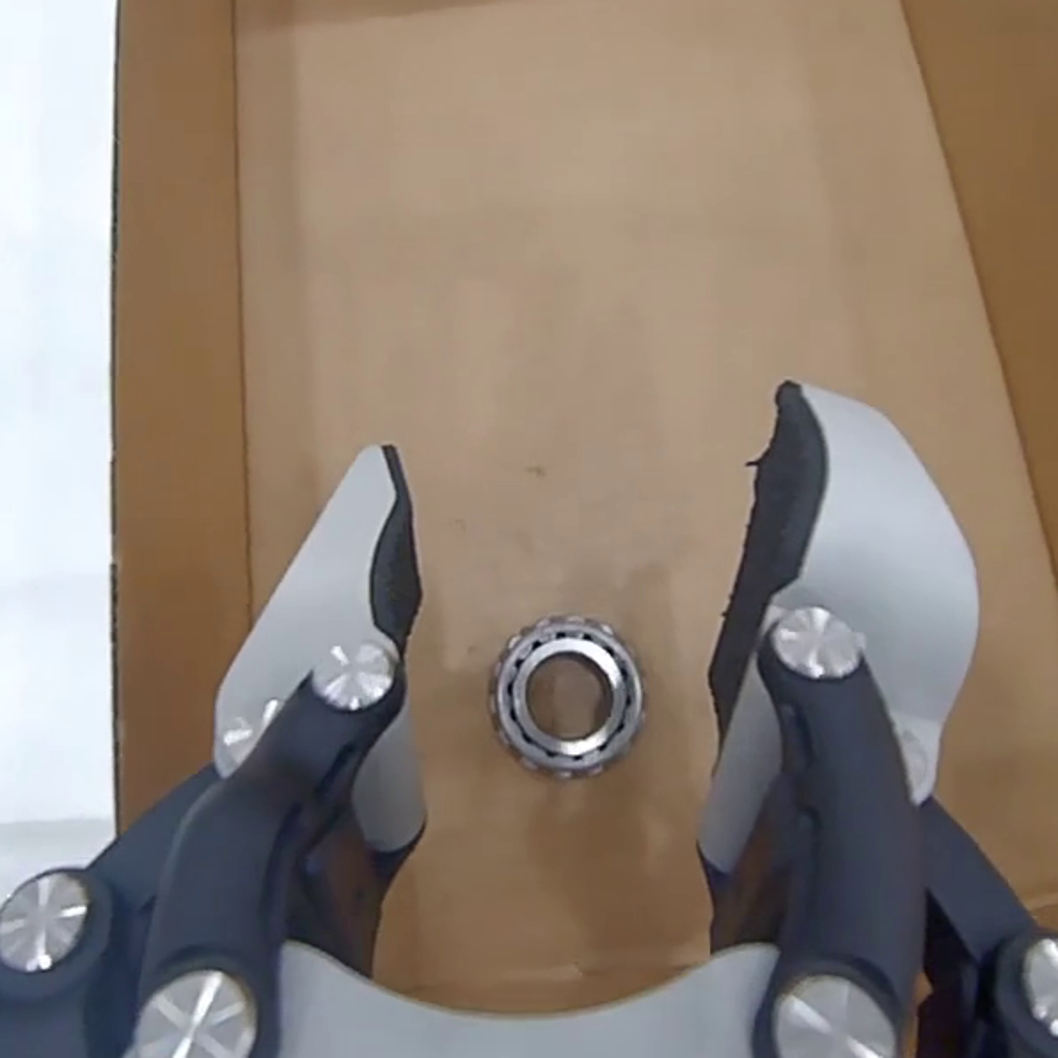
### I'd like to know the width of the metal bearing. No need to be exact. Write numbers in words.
Thirty-five millimetres

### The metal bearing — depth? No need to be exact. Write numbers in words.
One hundred ninety-eight millimetres

